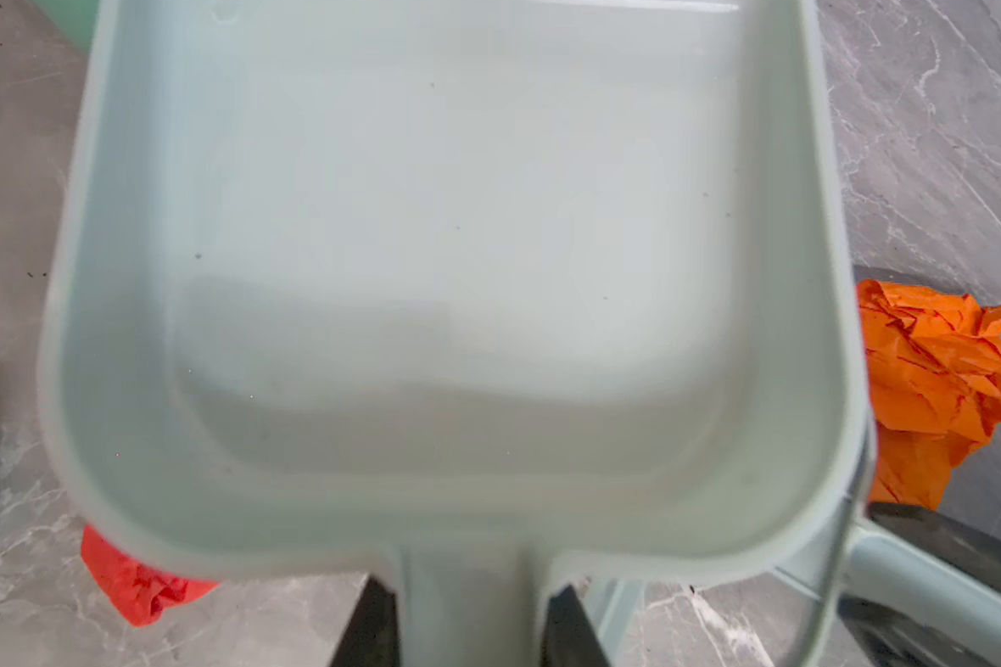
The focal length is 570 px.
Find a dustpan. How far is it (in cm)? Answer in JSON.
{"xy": [450, 334], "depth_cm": 10.6}
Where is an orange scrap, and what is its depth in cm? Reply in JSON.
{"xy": [954, 380], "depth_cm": 26.5}
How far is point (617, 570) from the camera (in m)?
0.076
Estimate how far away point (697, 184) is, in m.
0.112
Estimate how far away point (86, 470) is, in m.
0.075
